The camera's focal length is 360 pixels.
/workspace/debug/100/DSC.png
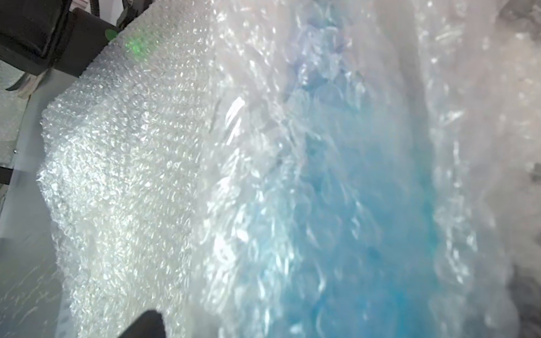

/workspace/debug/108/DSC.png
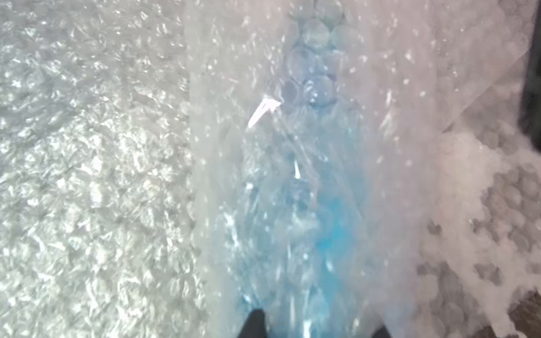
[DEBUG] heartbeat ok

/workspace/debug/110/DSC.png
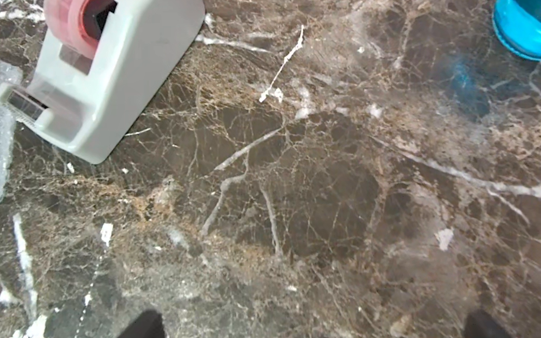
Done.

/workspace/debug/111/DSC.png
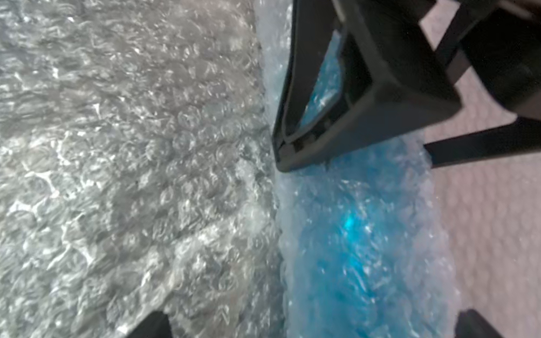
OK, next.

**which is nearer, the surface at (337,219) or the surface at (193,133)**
surface at (337,219)

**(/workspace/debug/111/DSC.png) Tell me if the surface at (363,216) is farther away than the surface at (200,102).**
nope

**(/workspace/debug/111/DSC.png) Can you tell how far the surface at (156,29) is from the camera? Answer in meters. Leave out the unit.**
0.164

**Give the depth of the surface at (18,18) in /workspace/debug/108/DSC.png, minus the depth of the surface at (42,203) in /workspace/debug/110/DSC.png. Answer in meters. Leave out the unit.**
-0.060

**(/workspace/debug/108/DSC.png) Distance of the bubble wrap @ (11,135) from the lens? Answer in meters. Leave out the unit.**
0.164

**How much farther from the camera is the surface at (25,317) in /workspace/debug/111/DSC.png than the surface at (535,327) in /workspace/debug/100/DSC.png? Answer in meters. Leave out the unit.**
0.031

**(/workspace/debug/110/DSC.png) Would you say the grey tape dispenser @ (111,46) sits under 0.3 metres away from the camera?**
yep

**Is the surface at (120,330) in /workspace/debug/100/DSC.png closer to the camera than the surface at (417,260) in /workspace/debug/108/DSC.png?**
nope

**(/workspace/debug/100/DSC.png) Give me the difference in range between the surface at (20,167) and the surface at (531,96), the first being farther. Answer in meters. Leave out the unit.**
0.587

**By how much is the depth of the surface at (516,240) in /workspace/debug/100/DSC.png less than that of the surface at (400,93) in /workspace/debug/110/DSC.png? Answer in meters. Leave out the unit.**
0.102

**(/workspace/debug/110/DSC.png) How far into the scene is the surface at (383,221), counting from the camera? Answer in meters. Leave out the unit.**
0.200

